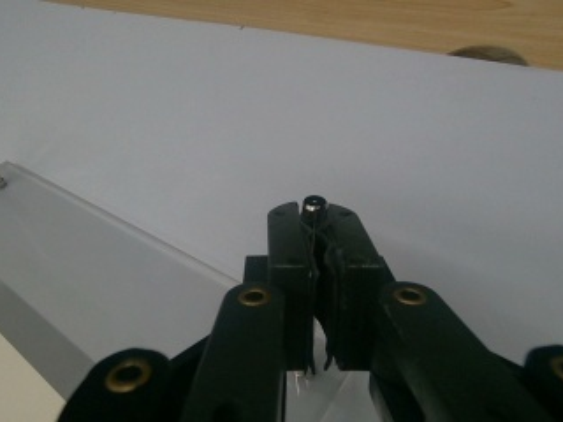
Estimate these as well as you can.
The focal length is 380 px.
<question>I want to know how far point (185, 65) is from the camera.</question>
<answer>roughly 25.9 cm</answer>
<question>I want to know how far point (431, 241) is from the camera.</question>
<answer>roughly 14.7 cm</answer>
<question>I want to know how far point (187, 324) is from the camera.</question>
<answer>roughly 15.2 cm</answer>
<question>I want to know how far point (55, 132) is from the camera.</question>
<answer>roughly 25.3 cm</answer>
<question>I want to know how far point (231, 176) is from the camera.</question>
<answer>roughly 19.2 cm</answer>
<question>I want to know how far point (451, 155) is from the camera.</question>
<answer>roughly 16.7 cm</answer>
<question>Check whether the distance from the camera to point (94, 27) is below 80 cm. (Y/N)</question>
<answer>Y</answer>
